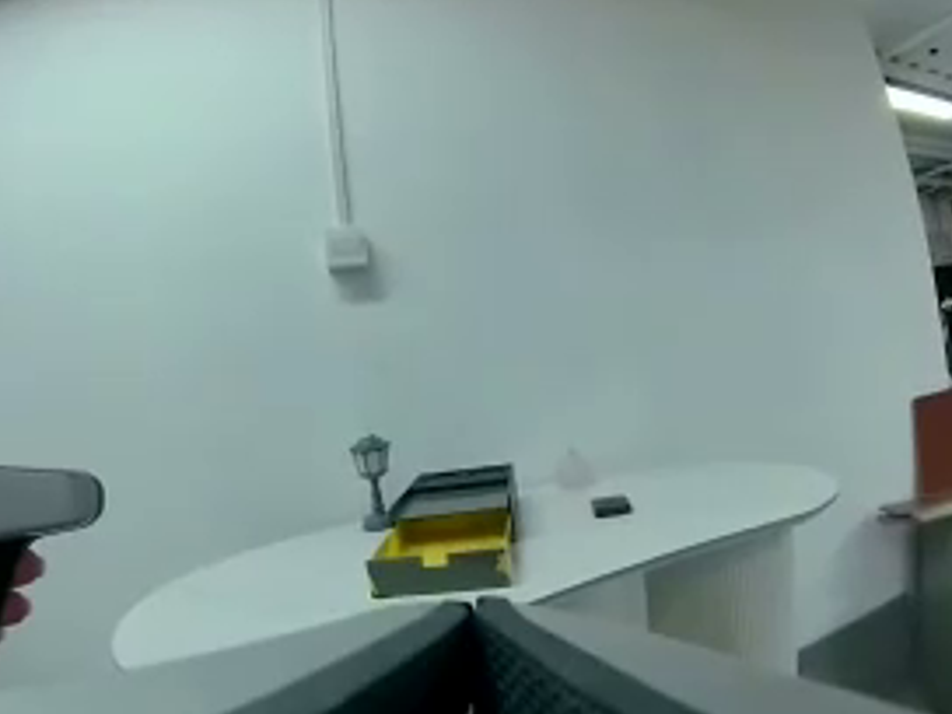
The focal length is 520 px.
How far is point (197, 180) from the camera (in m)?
1.06
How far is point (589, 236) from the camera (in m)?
1.26
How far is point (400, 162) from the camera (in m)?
1.17
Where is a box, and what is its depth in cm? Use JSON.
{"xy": [456, 523], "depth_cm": 83.8}
